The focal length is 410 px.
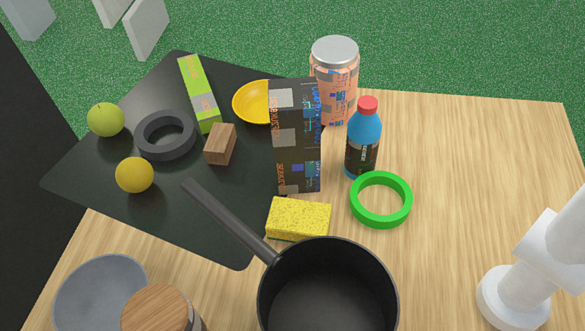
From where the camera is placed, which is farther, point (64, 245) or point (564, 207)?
point (64, 245)

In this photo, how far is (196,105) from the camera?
796 mm

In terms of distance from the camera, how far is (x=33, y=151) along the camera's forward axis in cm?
102.8

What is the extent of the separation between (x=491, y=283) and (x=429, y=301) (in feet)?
0.279

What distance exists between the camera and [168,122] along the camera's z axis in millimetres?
816

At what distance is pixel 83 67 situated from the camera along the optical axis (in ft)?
7.831

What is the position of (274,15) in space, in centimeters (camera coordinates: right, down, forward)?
(-11.6, -95.4, 263.6)

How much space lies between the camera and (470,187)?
696 millimetres

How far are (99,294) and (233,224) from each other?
9.37 inches

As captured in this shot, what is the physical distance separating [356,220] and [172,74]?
1.751ft

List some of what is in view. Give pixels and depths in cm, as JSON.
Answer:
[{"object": "bowl", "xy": [97, 293], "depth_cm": 60.6}, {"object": "sponge", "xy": [297, 219], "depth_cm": 63.3}, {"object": "ball", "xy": [134, 174], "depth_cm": 67.7}, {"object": "block", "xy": [220, 143], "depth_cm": 73.5}]

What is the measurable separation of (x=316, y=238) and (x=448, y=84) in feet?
6.129

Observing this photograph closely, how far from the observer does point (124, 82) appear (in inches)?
90.13

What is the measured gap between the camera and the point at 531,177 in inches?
27.70

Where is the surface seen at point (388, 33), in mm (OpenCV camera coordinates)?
(571, -785, 2462)

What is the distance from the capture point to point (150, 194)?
0.718 m

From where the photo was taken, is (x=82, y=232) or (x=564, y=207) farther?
(x=82, y=232)

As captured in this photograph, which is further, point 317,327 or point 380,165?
point 380,165
